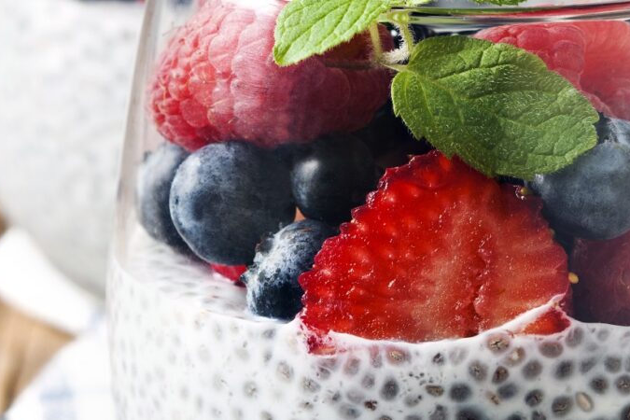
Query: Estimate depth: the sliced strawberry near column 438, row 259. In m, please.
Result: 0.216 m.
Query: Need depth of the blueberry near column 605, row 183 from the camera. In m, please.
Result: 0.216 m.
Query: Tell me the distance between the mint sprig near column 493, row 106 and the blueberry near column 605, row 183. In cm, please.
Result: 1.4 cm.
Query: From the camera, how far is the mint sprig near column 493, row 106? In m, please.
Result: 0.218 m.
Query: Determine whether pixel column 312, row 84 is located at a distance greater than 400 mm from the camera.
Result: No.
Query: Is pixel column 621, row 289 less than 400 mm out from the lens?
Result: Yes.
